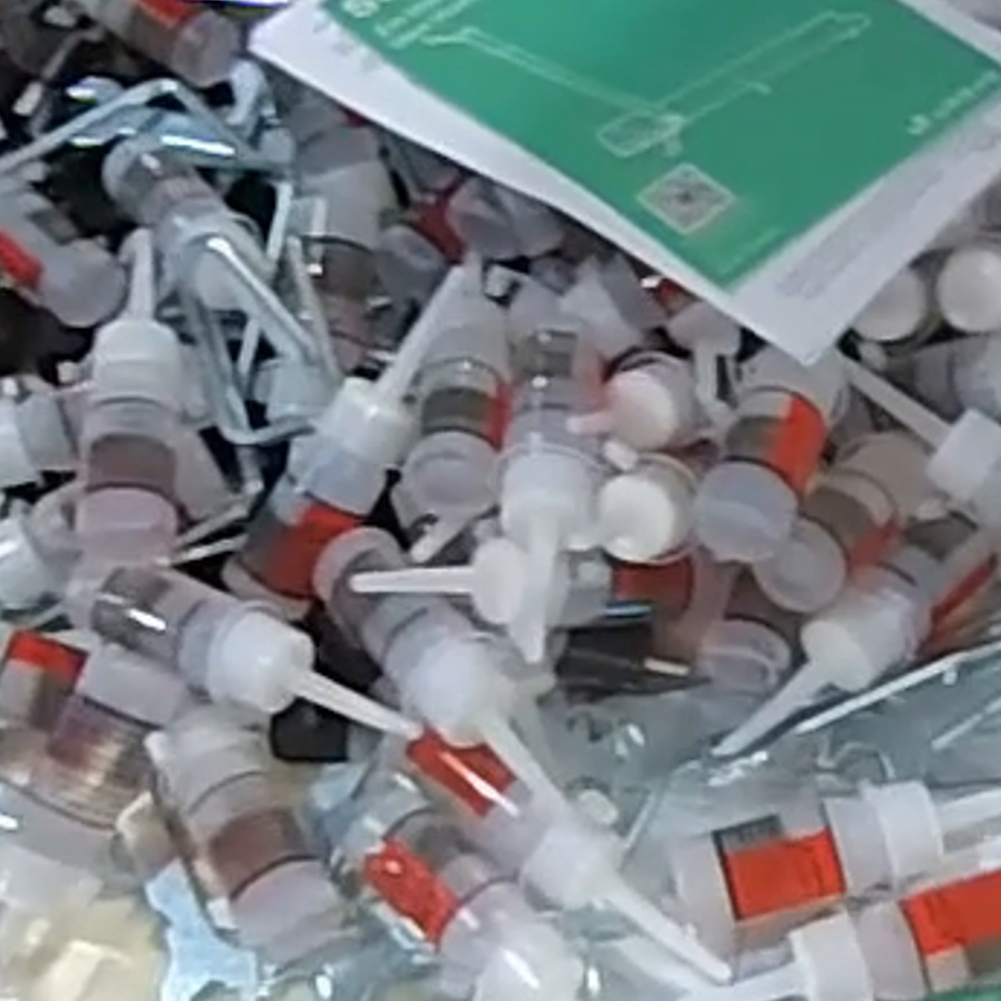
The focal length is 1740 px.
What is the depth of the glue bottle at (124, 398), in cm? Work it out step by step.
Opposite edges: (141, 230), (124, 564)
Real size ≈ 9.5 cm
Size in pixels = √((141 − 124)² + (564 − 230)²) = 334 px
Distance = focal length × real size / size in pixels = 1740 × 9.5 / 334 = 49.5 cm
